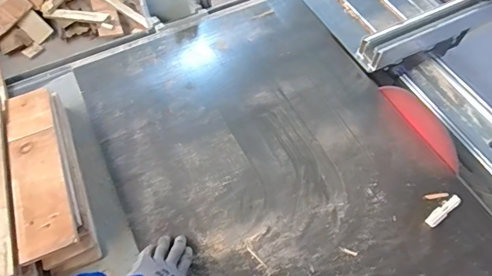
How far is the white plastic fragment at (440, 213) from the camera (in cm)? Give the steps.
Opposite edges: (427, 225), (458, 196)
Real span ~ 8.3 cm
Apparent span = sqrt((458 - 427)**2 + (225 - 196)**2) = 42 px
Focal length ~ 390 px
Depth = focal length * real span / apparent span = 390 * 8.3 / 42 = 77.1 cm
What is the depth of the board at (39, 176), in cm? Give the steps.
Opposite edges: (33, 90), (49, 254)
Real span ~ 30.4 cm
Apparent span = sqrt((49 - 33)**2 + (254 - 90)**2) = 165 px
Depth = focal length * real span / apparent span = 390 * 30.4 / 165 = 71.9 cm
